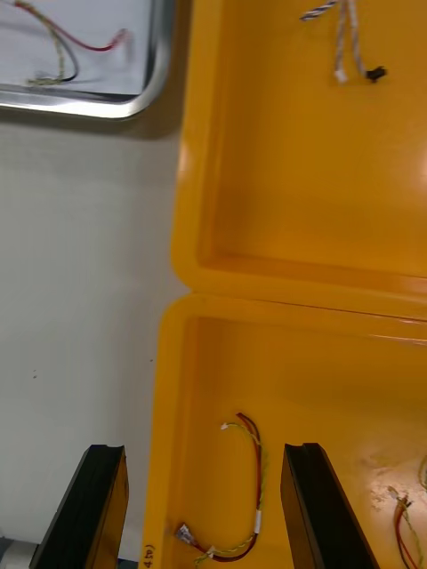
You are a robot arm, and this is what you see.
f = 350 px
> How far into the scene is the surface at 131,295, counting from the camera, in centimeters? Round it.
The depth is 29 cm.
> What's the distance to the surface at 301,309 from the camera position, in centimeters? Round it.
The camera is 22 cm from the surface at 301,309.
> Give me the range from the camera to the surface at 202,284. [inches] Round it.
Around 9 in.
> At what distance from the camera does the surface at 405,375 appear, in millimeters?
About 282 mm.
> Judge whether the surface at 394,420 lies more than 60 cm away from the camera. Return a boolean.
false
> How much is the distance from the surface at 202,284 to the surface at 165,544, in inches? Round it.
8 in
